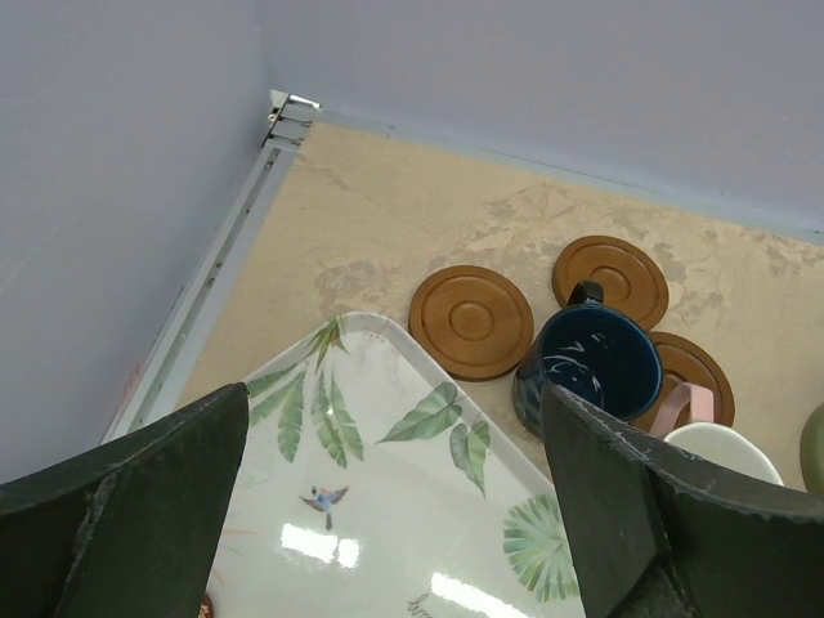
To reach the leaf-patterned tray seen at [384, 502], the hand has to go left.
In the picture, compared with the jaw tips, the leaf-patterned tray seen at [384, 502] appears lower.
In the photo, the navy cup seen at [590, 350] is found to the right of the gripper.
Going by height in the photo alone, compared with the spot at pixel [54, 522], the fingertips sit higher.
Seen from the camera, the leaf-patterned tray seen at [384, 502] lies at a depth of 36.1 centimetres.
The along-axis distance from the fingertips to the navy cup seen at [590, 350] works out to 15.8 centimetres.
